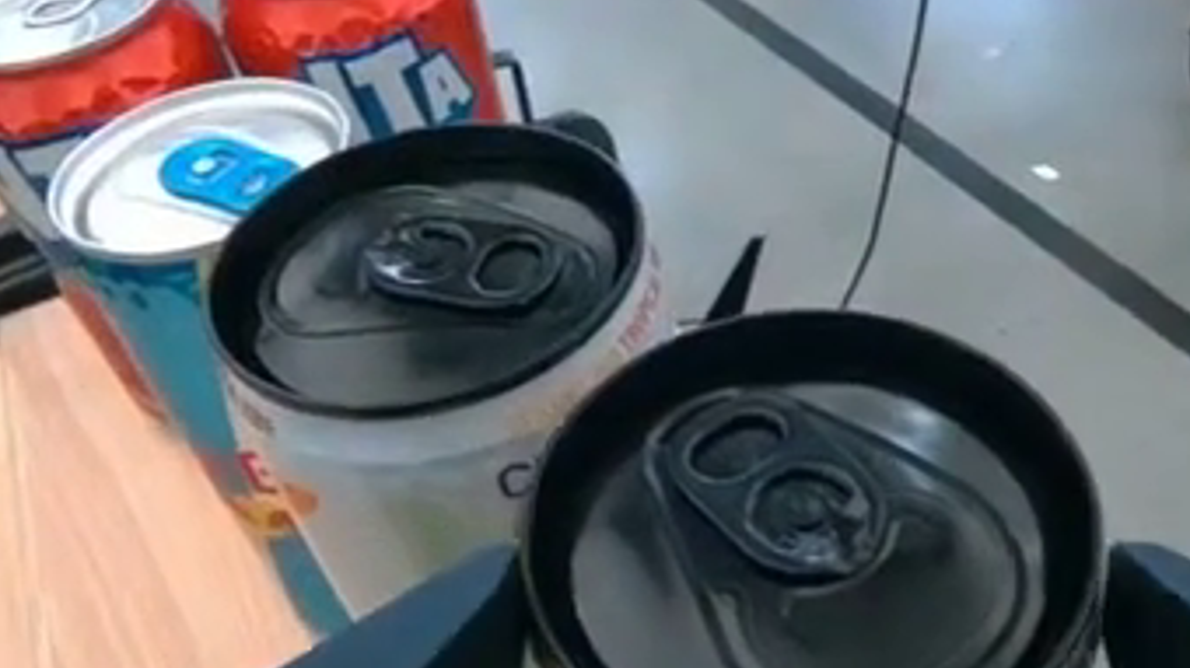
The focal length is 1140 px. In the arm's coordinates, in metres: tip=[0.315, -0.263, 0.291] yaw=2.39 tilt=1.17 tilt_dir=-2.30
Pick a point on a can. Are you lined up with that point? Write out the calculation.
Can: pixel (813, 536)
Going straight down, the gripper lands at: (829, 584)
Error right in the image ≈ -0.001 m
Error up in the image ≈ 0.001 m
Image right, in the arm's axes = (cos(yaw), sin(yaw)) = (cos(2.39), sin(2.39)) = (-0.731, 0.683)
Image up, in the arm's axes = (-sin(yaw), cos(yaw)) = (-0.683, -0.731)
Move = error right × image right + error up × image up = -0.001 × (-0.731, 0.683) + 0.001 × (-0.683, -0.731) = (0.000, -0.001) m
Goal = tip + move = (0.315, -0.263) + (0.000, -0.001) = (0.315, -0.264) m
Distance to move = √(0.000² + (-0.001)²) = 0.001 m
Lined up (within 0.02 m)? 0.001 < 0.02, so yes
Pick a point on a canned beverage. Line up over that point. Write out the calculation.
Canned beverage: pixel (348, 1)
Going straight down, the gripper lands at: (829, 584)
Error right in the image ≈ -0.104 m
Error up in the image ≈ 0.200 m
Image right, in the arm's axes = (cos(yaw), sin(yaw)) = (cos(2.39), sin(2.39)) = (-0.731, 0.683)
Image up, in the arm's axes = (-sin(yaw), cos(yaw)) = (-0.683, -0.731)
Move = error right × image right + error up × image up = -0.104 × (-0.731, 0.683) + 0.200 × (-0.683, -0.731) = (-0.061, -0.217) m
Goal = tip + move = (0.315, -0.263) + (-0.061, -0.217) = (0.254, -0.480) m
Distance to move = √((-0.061)² + (-0.217)²) = 0.225 m
Lined up before the move (within 0.02 m)? 0.225 ≥ 0.02, so no
